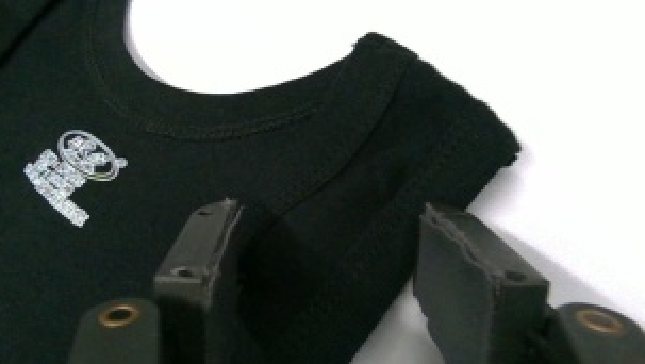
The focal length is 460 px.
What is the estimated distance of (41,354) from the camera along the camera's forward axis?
0.093m

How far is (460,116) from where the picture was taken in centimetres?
10.0

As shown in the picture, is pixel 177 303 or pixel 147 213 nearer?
pixel 177 303

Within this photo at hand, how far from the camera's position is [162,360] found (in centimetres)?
5.8

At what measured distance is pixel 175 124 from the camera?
0.432ft

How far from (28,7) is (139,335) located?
157mm

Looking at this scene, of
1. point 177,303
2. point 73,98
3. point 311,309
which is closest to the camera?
point 177,303

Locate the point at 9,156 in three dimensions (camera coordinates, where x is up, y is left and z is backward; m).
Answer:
(0.008, 0.097, -0.135)

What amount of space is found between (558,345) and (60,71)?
156mm

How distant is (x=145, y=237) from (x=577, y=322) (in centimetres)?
8.4

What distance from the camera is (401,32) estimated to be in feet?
0.467

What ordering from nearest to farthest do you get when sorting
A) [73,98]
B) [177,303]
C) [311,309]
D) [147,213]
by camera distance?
[177,303]
[311,309]
[147,213]
[73,98]

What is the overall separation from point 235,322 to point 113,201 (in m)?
0.059

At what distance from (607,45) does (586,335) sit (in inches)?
3.94

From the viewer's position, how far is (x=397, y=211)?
0.094m

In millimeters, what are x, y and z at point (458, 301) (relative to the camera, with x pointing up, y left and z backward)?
(-19, -22, -76)

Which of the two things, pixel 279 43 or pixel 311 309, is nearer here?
pixel 311 309

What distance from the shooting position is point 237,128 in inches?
5.07

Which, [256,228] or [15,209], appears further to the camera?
[15,209]

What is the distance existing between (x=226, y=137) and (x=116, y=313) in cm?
7.1

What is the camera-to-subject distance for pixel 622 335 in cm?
6.4

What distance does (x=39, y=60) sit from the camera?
151 millimetres

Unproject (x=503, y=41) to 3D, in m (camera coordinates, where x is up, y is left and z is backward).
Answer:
(0.040, -0.051, -0.137)
